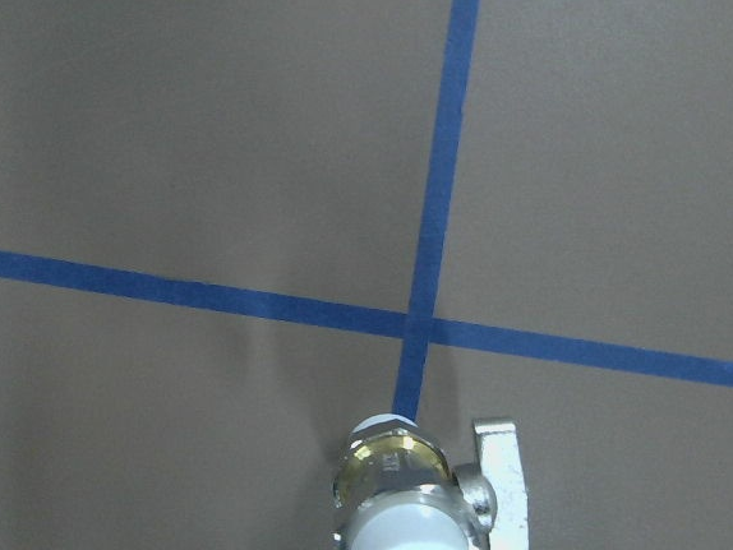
the point at (488, 54) depth (from camera)	0.219 m
distance camera to the point at (142, 392)	0.227 m
the point at (293, 160) depth	0.221 m
est. distance the point at (142, 392) to the point at (272, 448)	0.054 m
sensor-to-point at (207, 363) distance	0.227 m
